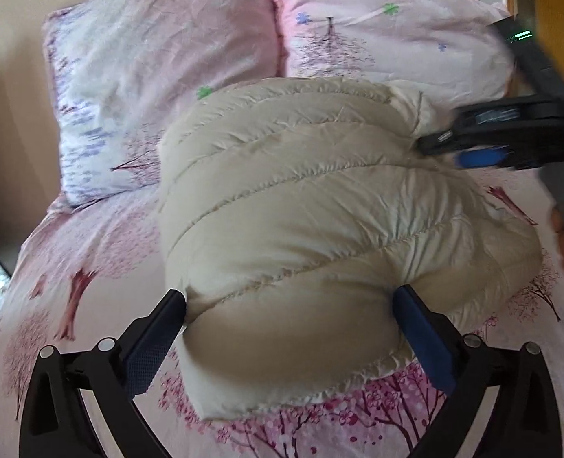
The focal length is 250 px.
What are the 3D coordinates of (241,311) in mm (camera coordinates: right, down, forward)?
(-16, 32, 93)

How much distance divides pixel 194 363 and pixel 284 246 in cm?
6.3

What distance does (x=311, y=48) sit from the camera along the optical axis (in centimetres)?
30.3

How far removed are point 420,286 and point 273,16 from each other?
1.391ft

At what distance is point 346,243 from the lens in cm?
10.0

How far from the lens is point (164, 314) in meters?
0.089

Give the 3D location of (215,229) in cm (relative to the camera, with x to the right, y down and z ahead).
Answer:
(-3.1, 0.0, 11.4)

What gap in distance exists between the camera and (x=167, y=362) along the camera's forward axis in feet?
0.523

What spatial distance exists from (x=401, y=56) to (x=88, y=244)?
0.538 metres

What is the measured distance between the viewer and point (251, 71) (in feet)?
1.028

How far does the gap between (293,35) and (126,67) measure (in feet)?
0.849

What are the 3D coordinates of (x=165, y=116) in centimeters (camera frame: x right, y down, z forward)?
(-16.3, -15.4, 29.4)

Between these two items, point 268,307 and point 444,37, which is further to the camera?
point 444,37

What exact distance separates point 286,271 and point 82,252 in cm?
31.6

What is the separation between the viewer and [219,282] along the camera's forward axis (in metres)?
0.100

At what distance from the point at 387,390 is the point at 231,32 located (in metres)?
0.439

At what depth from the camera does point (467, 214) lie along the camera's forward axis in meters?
0.114

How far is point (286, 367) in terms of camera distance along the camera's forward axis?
80 mm

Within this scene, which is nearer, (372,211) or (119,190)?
(372,211)

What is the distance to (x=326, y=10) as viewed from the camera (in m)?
0.254

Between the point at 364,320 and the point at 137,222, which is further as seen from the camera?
the point at 137,222
